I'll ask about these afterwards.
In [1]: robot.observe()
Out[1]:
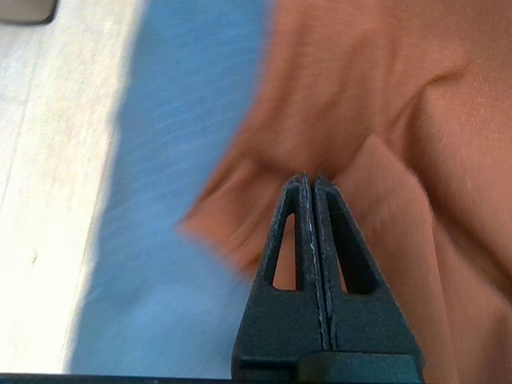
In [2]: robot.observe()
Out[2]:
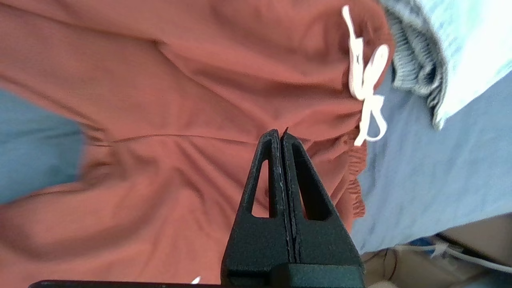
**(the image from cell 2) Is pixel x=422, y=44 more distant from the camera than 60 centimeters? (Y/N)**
N

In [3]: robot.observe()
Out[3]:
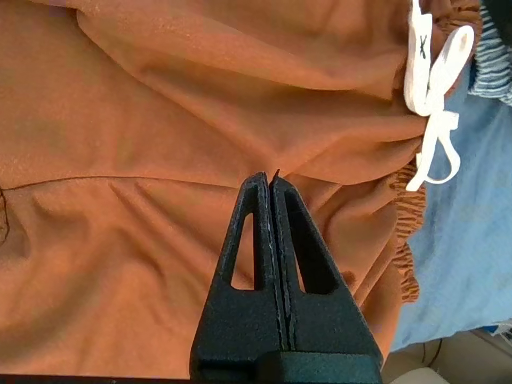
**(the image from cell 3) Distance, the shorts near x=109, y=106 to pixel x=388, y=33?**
It's about 19.1 centimeters.

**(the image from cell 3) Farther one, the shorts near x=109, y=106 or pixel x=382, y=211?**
Pixel x=382, y=211 is deeper.

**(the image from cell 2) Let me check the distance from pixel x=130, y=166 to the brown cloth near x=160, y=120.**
Roughly 5.2 centimeters.

